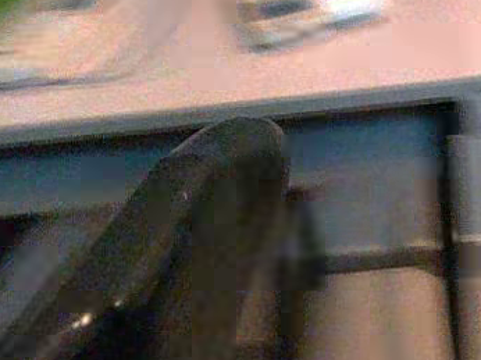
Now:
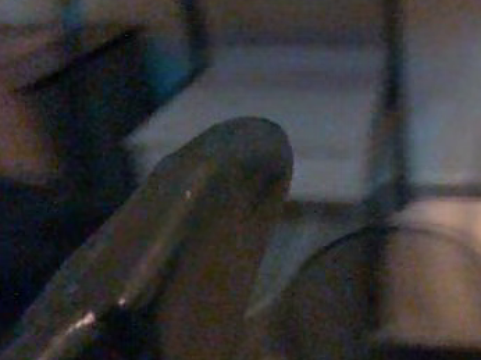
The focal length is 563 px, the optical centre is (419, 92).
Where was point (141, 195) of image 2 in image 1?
on the gripper
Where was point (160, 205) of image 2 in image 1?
on the gripper
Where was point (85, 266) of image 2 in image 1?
on the gripper
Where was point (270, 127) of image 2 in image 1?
on the gripper
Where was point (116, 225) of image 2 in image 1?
on the gripper
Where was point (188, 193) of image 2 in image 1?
on the gripper
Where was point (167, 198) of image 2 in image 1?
on the gripper
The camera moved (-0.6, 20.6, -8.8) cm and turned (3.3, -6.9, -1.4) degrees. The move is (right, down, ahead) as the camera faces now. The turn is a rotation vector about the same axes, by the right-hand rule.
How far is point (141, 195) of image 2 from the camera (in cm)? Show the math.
Same point in image 1: it moves with the camera, so can't triangulate
Depth: about 7.2 cm
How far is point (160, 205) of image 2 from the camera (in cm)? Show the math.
Same point in image 1: it moves with the camera, so can't triangulate
Depth: about 6.8 cm
